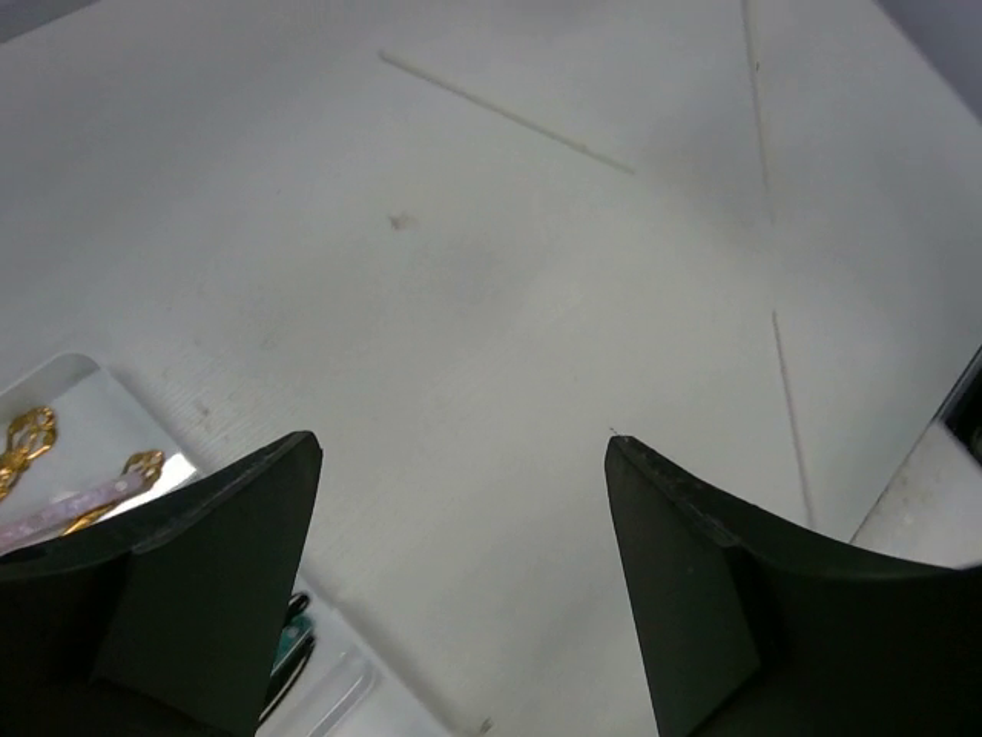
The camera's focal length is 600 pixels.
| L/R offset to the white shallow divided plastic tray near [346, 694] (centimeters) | 8.1 to the left |
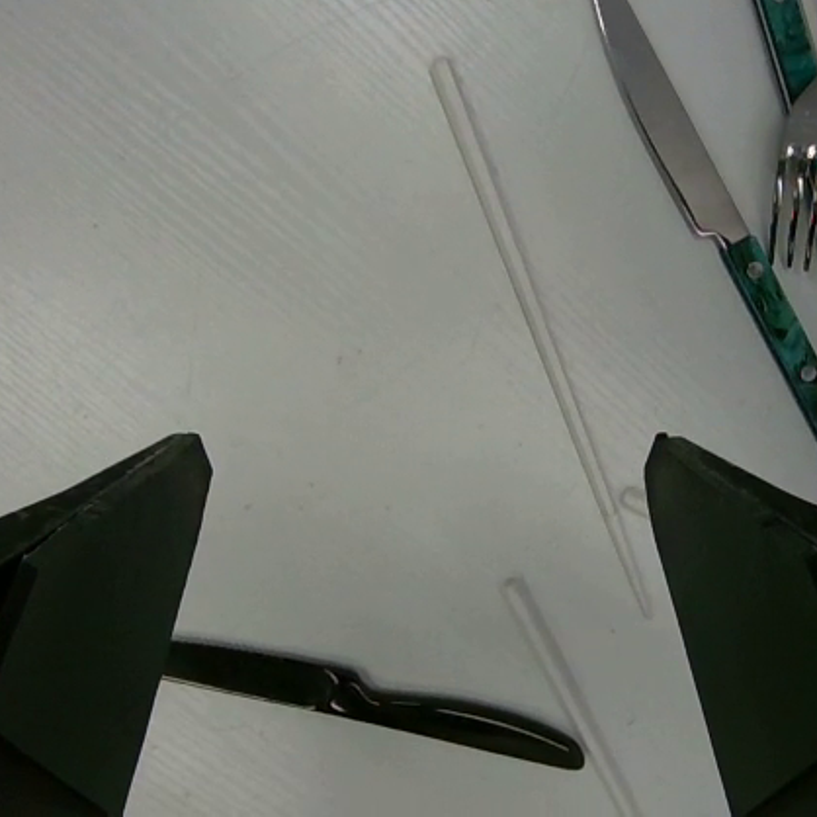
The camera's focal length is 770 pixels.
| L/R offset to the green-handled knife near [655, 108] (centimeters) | 8.3 to the right |
